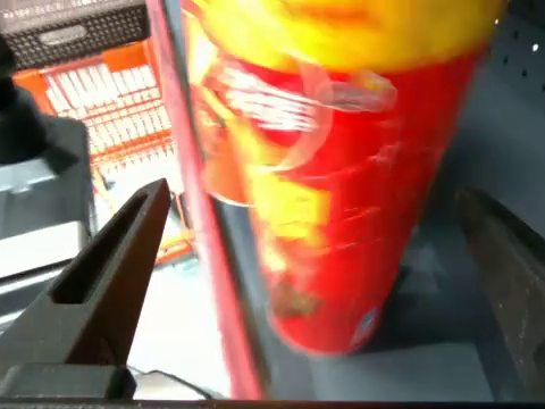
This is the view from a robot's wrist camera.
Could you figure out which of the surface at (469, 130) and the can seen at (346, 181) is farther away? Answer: the surface at (469, 130)
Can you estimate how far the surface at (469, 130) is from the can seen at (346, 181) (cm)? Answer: 27.8 cm
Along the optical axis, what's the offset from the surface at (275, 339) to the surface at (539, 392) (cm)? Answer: -13.0 cm
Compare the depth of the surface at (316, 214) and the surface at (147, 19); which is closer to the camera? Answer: the surface at (316, 214)
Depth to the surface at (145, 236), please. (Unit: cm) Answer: 10.4 cm
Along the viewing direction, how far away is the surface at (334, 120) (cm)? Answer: 7.8 cm
